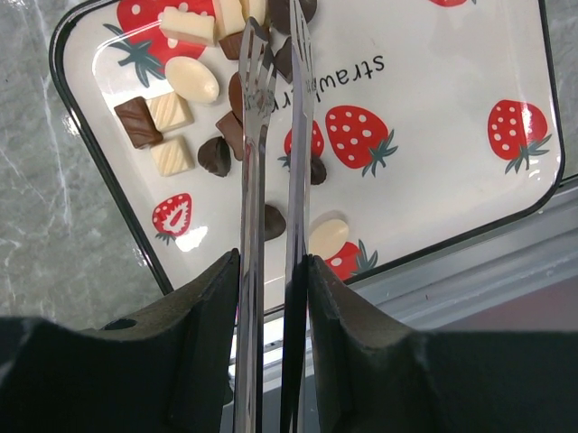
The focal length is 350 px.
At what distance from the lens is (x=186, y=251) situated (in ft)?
0.978

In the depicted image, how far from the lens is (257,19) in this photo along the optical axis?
0.793 ft

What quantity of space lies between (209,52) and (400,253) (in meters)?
0.226

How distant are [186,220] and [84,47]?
0.143m

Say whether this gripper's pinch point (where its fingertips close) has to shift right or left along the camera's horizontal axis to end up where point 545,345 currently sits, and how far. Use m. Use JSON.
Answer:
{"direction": "right", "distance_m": 0.031}

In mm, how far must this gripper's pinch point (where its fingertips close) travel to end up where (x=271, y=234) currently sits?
133

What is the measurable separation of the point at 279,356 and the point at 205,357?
0.869 ft

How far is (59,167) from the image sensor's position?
0.275 m

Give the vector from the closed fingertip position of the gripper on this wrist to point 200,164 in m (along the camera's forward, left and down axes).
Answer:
(0.118, 0.061, -0.059)

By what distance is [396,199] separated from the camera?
30.3 centimetres

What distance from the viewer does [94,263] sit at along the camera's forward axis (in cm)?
29.8

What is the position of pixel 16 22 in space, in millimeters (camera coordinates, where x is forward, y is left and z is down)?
(248, 192, -139)

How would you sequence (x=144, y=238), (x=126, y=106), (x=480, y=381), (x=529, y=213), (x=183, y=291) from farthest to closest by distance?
(x=529, y=213) > (x=144, y=238) > (x=126, y=106) > (x=183, y=291) > (x=480, y=381)

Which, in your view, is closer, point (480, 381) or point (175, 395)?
point (480, 381)

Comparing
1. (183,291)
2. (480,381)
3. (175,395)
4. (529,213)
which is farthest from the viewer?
(529,213)

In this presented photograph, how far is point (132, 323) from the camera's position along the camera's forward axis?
0.076 meters

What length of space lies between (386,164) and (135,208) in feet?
0.679

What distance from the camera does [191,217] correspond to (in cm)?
29.1

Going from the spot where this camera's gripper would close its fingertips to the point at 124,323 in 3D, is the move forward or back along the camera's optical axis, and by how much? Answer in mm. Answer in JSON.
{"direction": "back", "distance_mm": 73}

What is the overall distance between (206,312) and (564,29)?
1.178ft

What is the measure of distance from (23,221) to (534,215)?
0.445 meters

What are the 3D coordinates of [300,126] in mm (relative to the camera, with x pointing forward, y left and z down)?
(162, -6, -42)

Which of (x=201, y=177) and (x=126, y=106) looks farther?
(x=201, y=177)

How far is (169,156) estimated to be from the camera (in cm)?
26.2

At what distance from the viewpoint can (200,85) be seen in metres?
0.251

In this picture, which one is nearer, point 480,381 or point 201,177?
point 480,381

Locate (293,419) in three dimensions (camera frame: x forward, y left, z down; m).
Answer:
(0.114, -0.002, 0.065)
